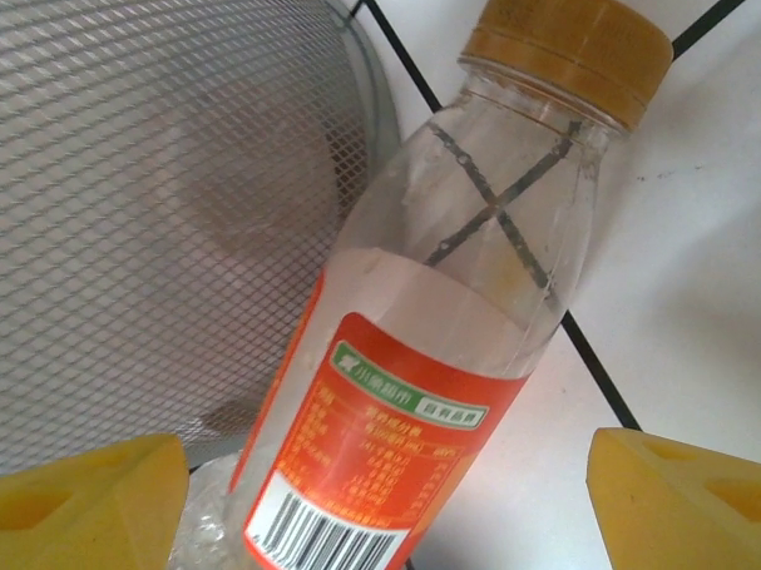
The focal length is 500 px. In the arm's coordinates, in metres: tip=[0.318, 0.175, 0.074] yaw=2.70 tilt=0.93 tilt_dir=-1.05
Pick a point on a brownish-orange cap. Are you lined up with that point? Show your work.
Brownish-orange cap: at (567, 46)
Going straight down, the gripper lands at: (446, 436)
Error right in the image ≈ 0.025 m
Error up in the image ≈ 0.075 m
Image right, in the arm's axes = (cos(yaw), sin(yaw)) = (cos(2.70), sin(2.70)) = (-0.904, 0.427)
Image up, in the arm's axes = (-sin(yaw), cos(yaw)) = (-0.427, -0.904)
Move = error right · image right + error up · image up = 0.025 · (-0.904, 0.427) + 0.075 · (-0.427, -0.904) = (-0.055, -0.057) m
New position = tip + move = (0.318, 0.175) + (-0.055, -0.057) = (0.263, 0.118) m
Distance to move = √((-0.055)² + (-0.057)²) = 0.079 m
Lined up (within 0.02 m)? 0.079 ≥ 0.02, so no
